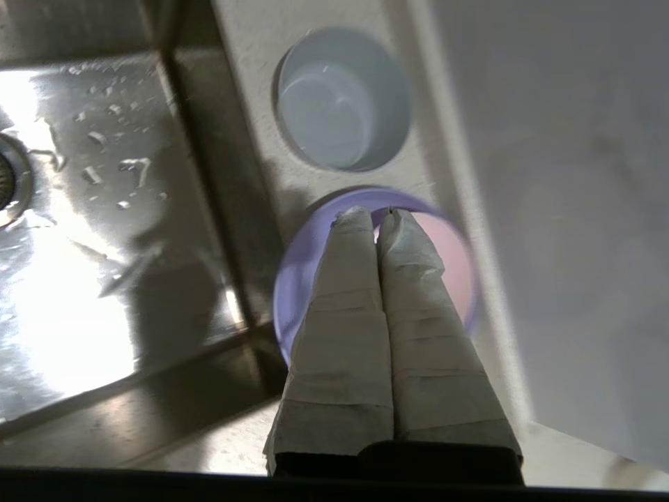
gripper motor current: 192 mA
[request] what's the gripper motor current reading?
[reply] the gripper motor current is 192 mA.
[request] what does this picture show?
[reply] a gripper with two pale, wrapped fingers reaching over a purple round dish beside a metal sink, with a grey-blue cup or bowl nearby.
[request] Estimate depth: the spot at (143, 268).
[reply] 0.543 m.
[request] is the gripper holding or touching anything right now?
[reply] its two fingers are close together over a purple round dish with something pink in it, but it's not clear if they're gripping or touching anything.
[request] what depth is the spot at (57, 435) at
[reply] 0.473 m.
[request] What depth would a depth sensor at the camera report for the wet steel sink near (22, 244)?
[reply] 0.505 m.
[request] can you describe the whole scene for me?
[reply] it's a top-down view of a light counter next to a stainless steel sink with water drops and part of a drain showing on the left. a grey-blue cup or bowl and a purple round dish with something pink in it sit on the counter, with the gripper's pale fingers over the purple one. a plain grey surface fills the right side.
